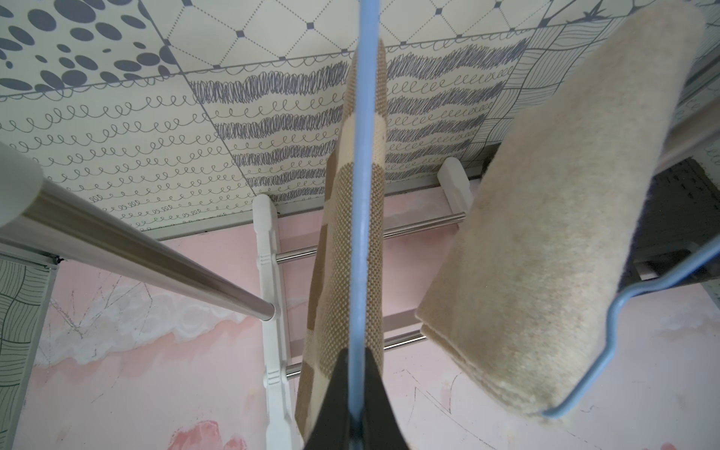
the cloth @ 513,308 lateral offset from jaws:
Right 0.112 metres
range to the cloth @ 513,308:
0.178 metres
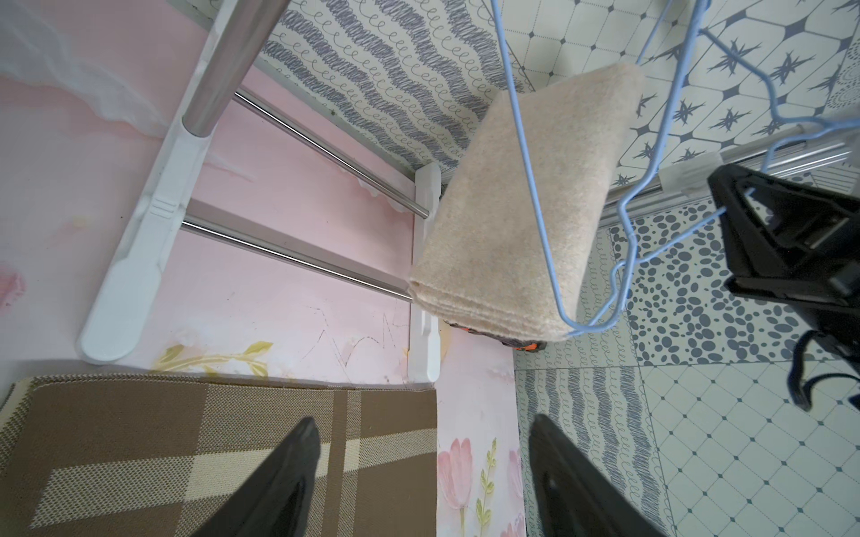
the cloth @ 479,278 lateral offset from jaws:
Right 0.054 metres
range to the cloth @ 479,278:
0.298 metres
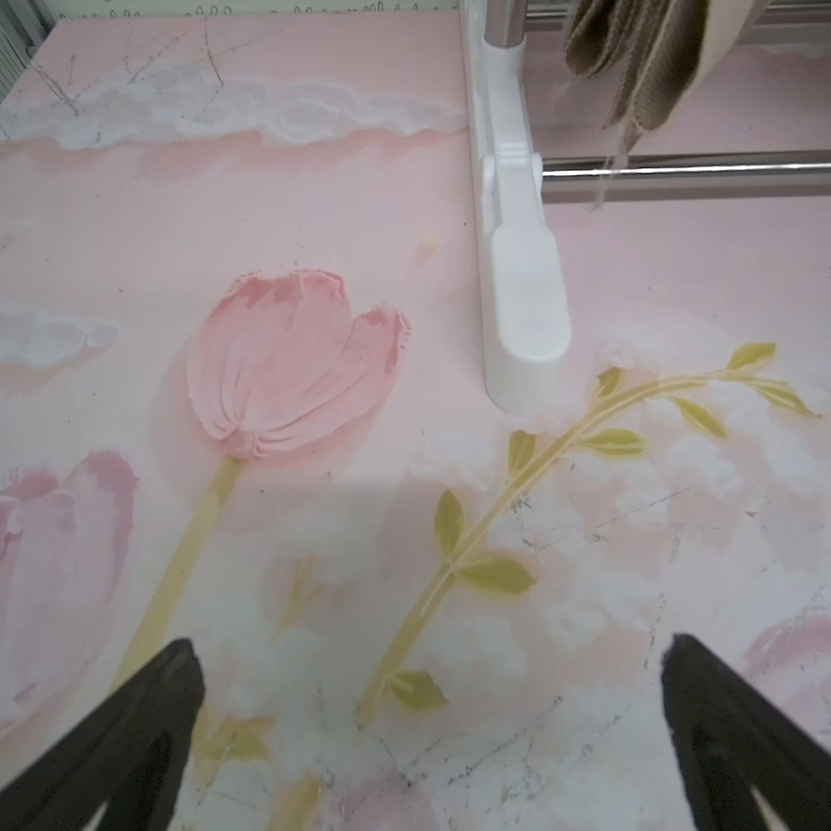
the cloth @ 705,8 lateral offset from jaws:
Right 0.100 metres
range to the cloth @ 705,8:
0.174 metres
